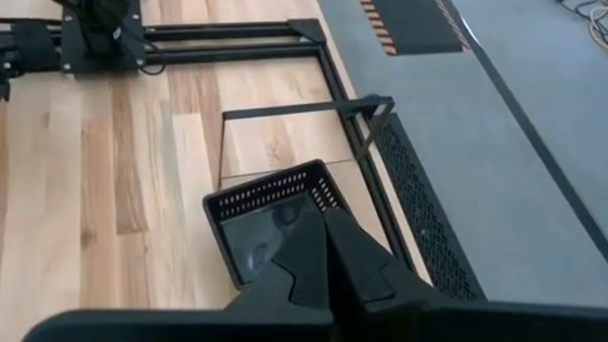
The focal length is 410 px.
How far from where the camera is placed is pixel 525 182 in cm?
189.0

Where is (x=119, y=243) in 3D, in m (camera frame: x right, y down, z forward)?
(-0.236, 0.093, 0.503)

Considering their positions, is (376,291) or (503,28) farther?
(503,28)

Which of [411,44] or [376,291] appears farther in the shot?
[411,44]

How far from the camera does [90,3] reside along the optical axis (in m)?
0.521

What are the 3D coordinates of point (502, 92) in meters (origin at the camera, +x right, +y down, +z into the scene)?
(1.038, -0.417, 2.183)

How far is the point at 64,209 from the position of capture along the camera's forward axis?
0.507 meters

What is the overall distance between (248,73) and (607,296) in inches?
68.69

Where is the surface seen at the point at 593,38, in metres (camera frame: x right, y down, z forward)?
(1.824, -0.842, 2.638)

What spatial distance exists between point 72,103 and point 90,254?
247 millimetres

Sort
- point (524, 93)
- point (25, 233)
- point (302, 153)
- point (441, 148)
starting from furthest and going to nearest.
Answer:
point (524, 93) > point (441, 148) > point (302, 153) > point (25, 233)

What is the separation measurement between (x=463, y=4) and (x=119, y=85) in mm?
2488

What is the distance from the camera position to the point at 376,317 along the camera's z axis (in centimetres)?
6.4

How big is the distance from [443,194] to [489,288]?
0.402 m

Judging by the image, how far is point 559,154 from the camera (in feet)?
6.666

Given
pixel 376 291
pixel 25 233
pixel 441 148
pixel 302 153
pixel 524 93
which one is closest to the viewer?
pixel 376 291

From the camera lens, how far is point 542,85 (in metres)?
2.284

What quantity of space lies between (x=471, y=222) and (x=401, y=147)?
0.854 meters

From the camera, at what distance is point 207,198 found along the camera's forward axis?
1.483 ft

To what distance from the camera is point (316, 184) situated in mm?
539

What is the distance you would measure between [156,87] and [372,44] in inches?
68.31

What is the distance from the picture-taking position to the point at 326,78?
0.725 m

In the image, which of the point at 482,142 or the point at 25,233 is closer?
the point at 25,233
